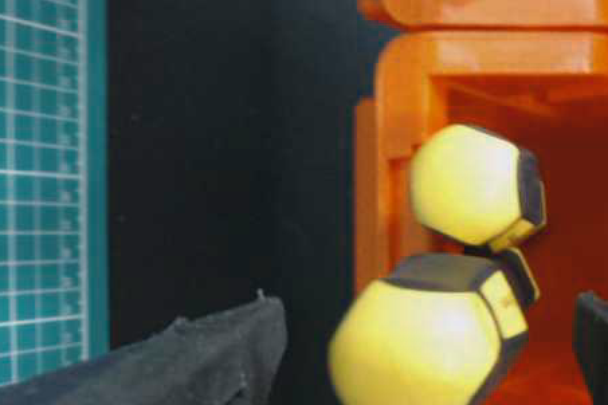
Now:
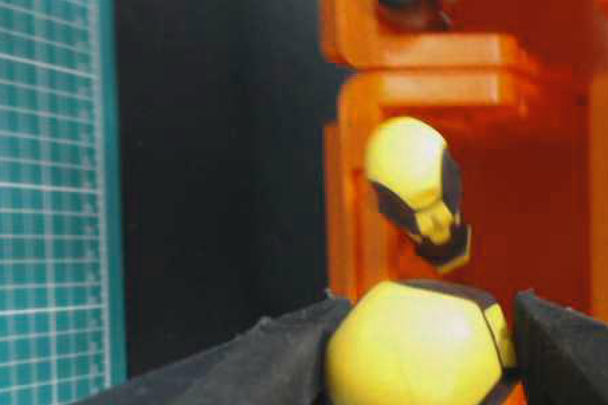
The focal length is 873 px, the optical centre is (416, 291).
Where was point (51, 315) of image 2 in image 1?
[12, 330]
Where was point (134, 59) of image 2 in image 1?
[131, 17]
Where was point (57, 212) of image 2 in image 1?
[25, 202]
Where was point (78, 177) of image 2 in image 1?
[54, 159]
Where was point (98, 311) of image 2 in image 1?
[75, 323]
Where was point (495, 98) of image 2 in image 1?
[587, 66]
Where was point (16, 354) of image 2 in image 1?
out of view
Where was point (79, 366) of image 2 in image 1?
hidden
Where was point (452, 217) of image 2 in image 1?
[527, 230]
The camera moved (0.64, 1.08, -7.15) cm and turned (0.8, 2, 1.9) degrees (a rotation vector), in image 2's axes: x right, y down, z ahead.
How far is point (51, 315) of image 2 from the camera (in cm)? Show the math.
Match in image 1: (12, 330)
Lens distortion: small
Without the rotation = (12, 330) rotated by (-0.8, -2, -1.9) degrees = (-24, 357)
Parallax in x = -24 - 51 = -75 px
Pixels from centre = -24 - 416 = -440 px
Depth = (focal length * move right - pixels from centre * move ahead) / parallax = (873 * 0.64 - (-440) * (-7.15)) / (-75) = (558.72 - 3146) / (-75) = -2587.28 / (-75) = 34.5 cm
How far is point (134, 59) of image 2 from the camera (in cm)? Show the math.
Match in image 1: (131, 17)
Lens distortion: small
Without the rotation = (131, 17) rotated by (-0.8, -2, -1.9) degrees = (89, 37)
Parallax in x = 89 - 134 = -45 px
Pixels from centre = 89 - 416 = -327 px
Depth = (focal length * move right - pixels from centre * move ahead) / parallax = (873 * 0.64 - (-327) * (-7.15)) / (-45) = (558.72 - 2338.05) / (-45) = -1779.33 / (-45) = 39.5 cm
